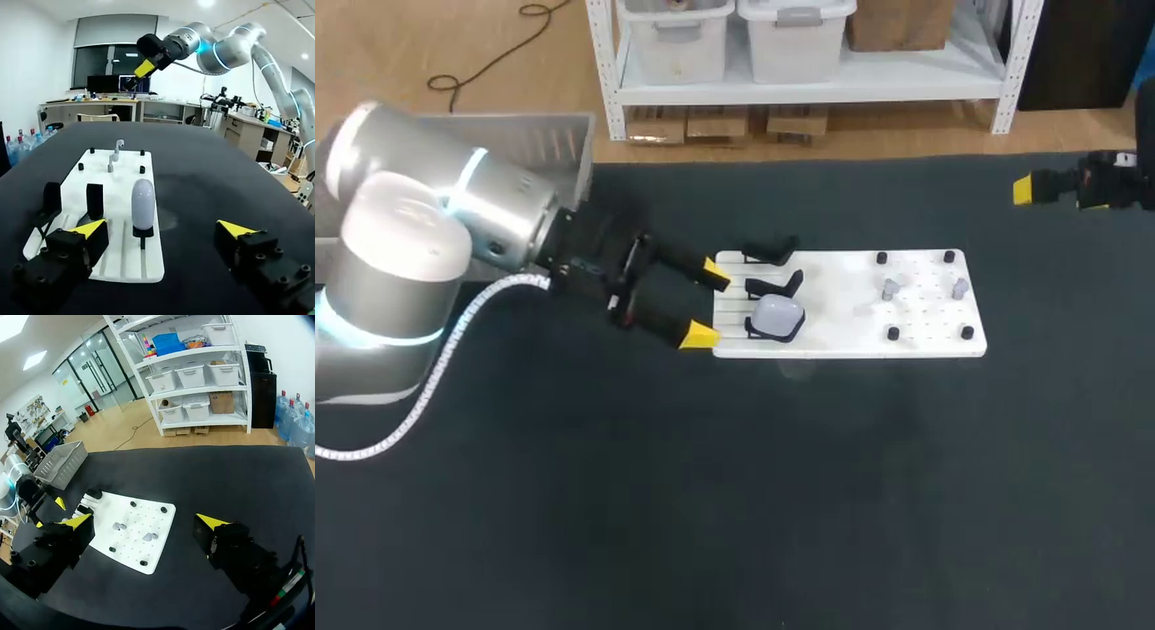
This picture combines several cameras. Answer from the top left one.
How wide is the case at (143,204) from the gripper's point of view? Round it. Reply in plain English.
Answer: The case at (143,204): about 2 cm.
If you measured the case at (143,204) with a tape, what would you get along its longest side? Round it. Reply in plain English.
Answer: Looks like 6 cm.
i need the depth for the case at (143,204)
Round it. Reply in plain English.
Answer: It's 15 cm away.
